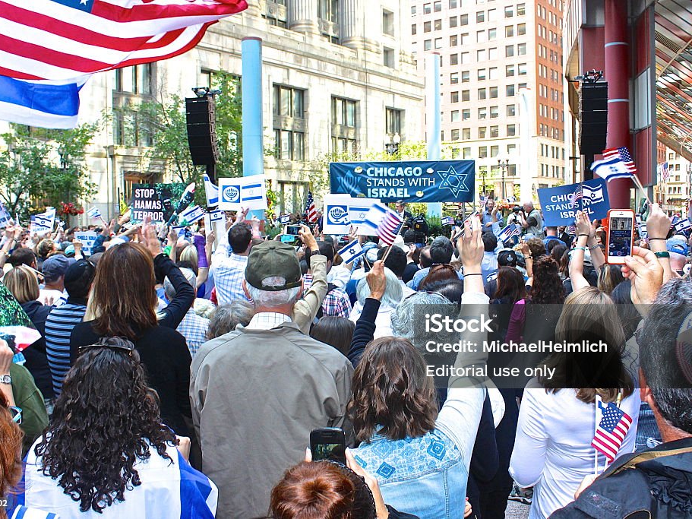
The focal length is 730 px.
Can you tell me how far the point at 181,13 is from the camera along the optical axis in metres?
6.80

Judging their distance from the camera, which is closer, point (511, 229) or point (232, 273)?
point (232, 273)

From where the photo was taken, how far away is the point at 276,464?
3.15 m

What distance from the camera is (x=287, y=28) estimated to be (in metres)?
57.4

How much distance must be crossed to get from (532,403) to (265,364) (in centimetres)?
119

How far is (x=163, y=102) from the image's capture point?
45721 mm

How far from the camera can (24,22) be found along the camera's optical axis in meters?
6.30

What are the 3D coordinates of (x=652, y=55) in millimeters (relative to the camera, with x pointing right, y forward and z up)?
(7445, 17833, 4952)

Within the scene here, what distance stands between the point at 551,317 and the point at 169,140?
117ft

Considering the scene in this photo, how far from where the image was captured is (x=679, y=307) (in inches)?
76.7

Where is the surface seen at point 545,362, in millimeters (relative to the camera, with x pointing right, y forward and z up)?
(890, 3262, -460)

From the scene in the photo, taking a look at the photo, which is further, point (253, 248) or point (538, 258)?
point (538, 258)

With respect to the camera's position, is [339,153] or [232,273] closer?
[232,273]

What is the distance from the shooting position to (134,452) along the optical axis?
2.54 meters

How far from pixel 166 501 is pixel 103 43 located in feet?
17.4

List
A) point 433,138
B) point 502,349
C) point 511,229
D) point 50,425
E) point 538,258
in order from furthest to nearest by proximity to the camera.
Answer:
point 433,138
point 511,229
point 538,258
point 502,349
point 50,425

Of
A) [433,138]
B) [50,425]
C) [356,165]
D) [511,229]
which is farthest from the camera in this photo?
[433,138]

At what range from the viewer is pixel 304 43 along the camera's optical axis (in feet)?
184

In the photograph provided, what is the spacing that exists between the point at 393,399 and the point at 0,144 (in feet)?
122

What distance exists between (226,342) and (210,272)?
16.3 feet

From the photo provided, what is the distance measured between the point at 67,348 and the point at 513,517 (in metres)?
3.48

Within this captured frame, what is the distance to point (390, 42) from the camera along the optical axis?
6555cm

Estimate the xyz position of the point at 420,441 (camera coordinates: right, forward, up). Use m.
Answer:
(0.27, 2.62, -0.65)
